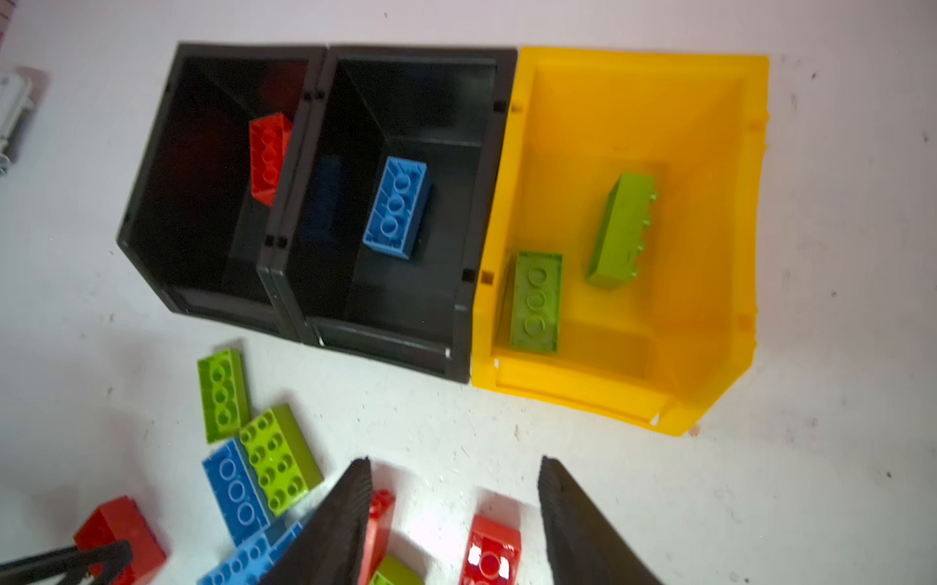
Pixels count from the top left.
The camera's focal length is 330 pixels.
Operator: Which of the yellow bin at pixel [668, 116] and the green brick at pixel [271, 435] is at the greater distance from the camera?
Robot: The green brick is deeper.
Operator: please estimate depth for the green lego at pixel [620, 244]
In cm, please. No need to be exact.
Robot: Maybe 20 cm.
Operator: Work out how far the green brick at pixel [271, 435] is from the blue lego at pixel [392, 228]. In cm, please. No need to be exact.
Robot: It comes to 17 cm.
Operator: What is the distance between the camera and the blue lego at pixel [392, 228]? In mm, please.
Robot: About 247 mm from the camera.
